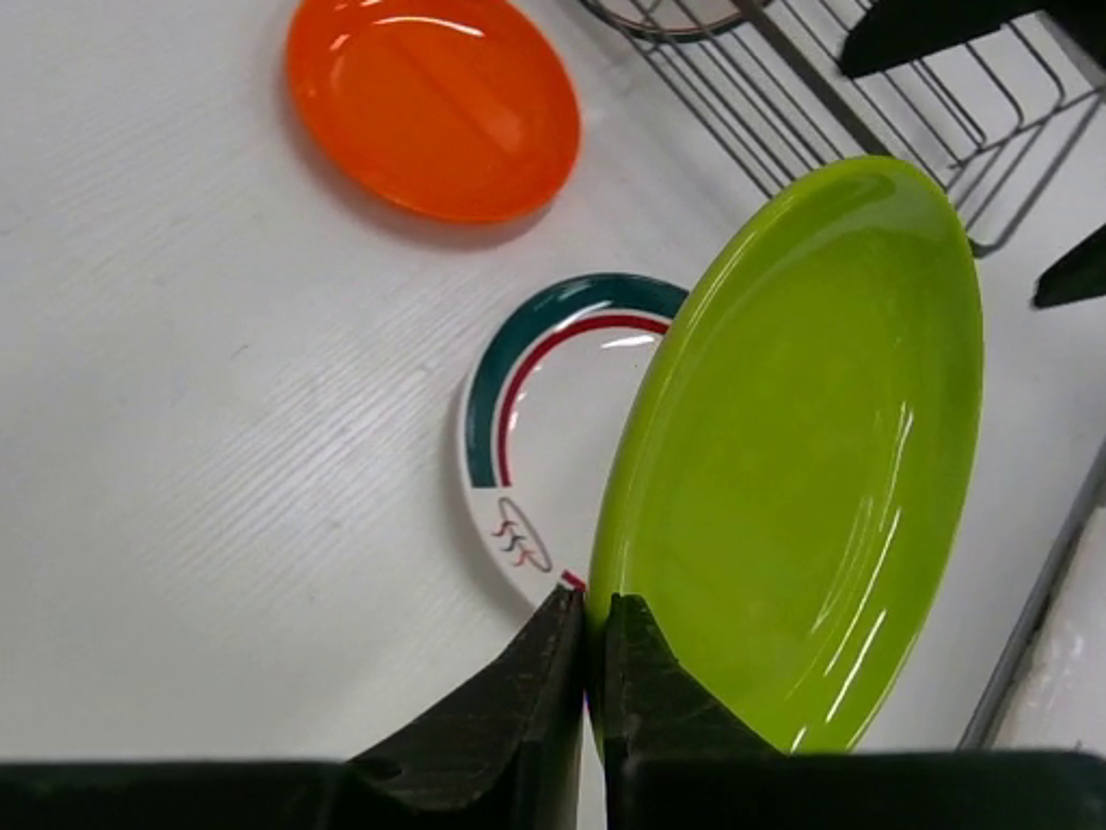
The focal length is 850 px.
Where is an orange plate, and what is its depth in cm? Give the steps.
Location: (430, 89)
Edge pixels: (297, 104), (575, 104)
Apparent span = 575 - 297 = 278 px
Actual span ≈ 14.7 cm
Depth = focal length × actual span / apparent span = 850 × 14.7 / 278 = 44.9 cm
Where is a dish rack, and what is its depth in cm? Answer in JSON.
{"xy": [992, 111], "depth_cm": 64.7}
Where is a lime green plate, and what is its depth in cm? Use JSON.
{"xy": [785, 493], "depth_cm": 19.4}
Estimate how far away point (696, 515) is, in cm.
17.0
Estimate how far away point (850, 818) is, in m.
0.03
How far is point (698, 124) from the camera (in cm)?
51.9
